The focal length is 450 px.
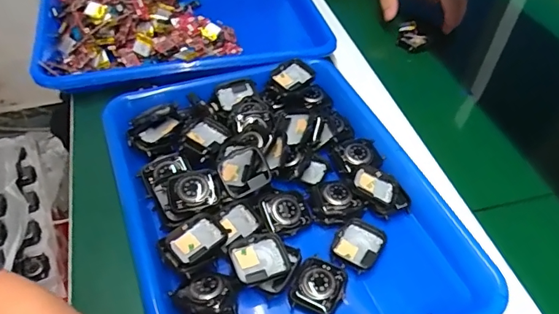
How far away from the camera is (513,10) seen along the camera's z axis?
823mm

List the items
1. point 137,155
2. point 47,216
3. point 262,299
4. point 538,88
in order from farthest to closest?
point 538,88 → point 47,216 → point 137,155 → point 262,299

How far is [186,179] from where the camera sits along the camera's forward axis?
384 millimetres

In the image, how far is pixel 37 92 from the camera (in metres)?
1.38

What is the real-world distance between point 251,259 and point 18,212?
0.54 metres

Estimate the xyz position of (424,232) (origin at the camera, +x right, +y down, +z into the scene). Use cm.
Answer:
(12.2, 6.4, 37.7)

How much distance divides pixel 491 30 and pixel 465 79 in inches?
4.10

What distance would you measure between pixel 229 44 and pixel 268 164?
198mm

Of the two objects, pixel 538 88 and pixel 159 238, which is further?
pixel 538 88

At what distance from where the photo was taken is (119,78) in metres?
0.48

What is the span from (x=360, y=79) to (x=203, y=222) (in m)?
0.38

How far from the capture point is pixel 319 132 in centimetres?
44.0

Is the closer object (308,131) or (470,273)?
(470,273)

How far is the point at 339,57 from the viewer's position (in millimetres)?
648

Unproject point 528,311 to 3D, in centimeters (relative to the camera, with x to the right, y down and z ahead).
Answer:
(19.8, 12.2, 34.8)

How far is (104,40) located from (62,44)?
0.152 feet

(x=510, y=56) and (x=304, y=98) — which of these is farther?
(x=510, y=56)

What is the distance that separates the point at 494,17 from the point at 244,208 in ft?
2.29

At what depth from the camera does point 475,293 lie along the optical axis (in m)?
0.33

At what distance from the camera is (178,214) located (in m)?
0.37

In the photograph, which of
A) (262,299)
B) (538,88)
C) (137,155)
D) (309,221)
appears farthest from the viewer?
(538,88)

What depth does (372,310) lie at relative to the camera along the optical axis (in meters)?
0.34

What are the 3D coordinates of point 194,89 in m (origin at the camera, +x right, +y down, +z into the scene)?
(-0.087, -0.070, 0.476)
